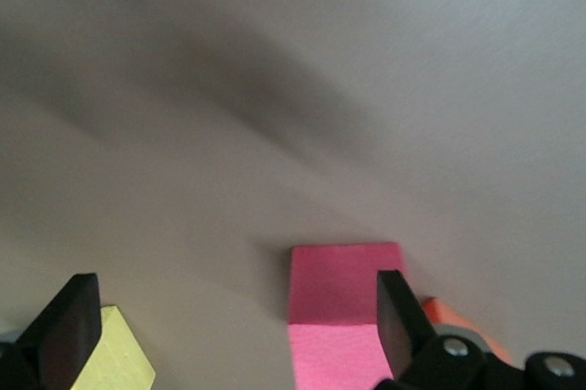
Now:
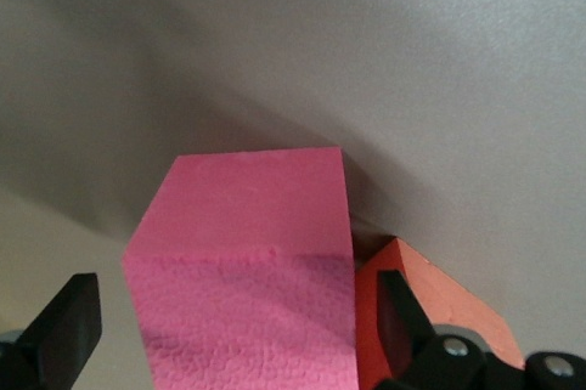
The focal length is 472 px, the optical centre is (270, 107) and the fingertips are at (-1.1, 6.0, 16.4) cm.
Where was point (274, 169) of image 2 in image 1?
[360, 260]
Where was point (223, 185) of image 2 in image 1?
[331, 274]
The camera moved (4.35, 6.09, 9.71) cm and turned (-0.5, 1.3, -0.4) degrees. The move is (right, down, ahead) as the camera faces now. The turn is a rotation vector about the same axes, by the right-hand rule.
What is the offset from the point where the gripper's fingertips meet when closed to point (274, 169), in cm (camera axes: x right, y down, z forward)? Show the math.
Match in image 1: (360, 260)
Lens distortion: small
Without the rotation = (360, 260) rotated by (0.5, -1.3, 0.4) degrees = (348, 255)
Parallax in y = 255 - 169 = 86 px
Pixels from centre = 255 - 107 = 148 px
Depth = (focal length * move down - pixels from centre * move ahead) / parallax = (472 * 6.09 - 148 * 9.71) / 86 = (2874.48 - 1437.08) / 86 = 1437.4 / 86 = 16.7 cm
Right of the camera = (x - centre x) * depth / focal length = (274 - 270) * 16.7 / 472 = 0.1 cm
Down from the camera = (y - centre y) * depth / focal length = (169 - 107) * 16.7 / 472 = 2.2 cm
Offset = (right, down, depth) - fingertips = (0.1, 2.2, 16.7) - (-1.1, 6.0, 16.4) = (1.2, -3.8, 0.3) cm
If I closed now, would that point be between the fingertips? no
